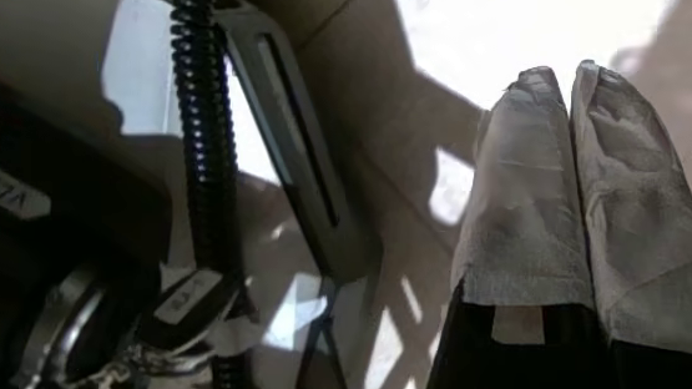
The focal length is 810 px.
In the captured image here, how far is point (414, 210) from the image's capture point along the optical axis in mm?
704

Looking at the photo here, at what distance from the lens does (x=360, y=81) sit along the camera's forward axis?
26.69 inches

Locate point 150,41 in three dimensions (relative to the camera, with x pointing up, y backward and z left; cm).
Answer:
(8.4, -45.8, 10.3)

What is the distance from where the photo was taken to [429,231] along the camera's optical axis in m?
0.71

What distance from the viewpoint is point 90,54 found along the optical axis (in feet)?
1.53

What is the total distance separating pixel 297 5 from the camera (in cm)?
67.4

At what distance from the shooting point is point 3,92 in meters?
0.49

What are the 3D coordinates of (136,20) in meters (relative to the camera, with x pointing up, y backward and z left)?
(0.095, -0.455, 0.110)

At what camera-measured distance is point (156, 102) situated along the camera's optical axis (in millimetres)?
468

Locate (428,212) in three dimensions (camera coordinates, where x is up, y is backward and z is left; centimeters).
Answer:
(-1.5, -70.0, -7.3)

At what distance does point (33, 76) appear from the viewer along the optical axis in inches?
18.86

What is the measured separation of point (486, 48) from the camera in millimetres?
635
